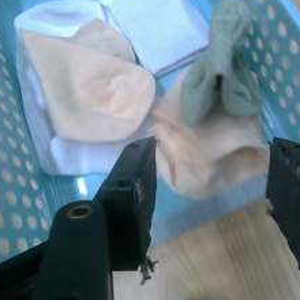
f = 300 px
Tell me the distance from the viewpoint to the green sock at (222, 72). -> 162 mm.
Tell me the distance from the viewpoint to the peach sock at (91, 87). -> 245 mm.
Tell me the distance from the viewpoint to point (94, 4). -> 283 mm.
